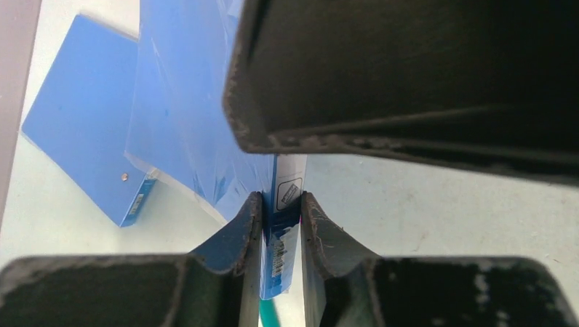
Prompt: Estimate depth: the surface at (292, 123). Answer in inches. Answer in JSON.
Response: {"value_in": 2.2}

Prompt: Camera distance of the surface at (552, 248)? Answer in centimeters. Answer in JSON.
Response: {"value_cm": 19.1}

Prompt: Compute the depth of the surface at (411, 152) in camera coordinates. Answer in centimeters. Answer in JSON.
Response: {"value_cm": 4.3}

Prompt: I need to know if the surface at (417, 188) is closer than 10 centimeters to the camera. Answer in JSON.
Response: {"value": false}

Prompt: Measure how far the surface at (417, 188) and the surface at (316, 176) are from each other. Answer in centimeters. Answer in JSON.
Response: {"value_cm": 7.5}

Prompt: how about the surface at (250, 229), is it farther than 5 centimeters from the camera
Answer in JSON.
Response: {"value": true}

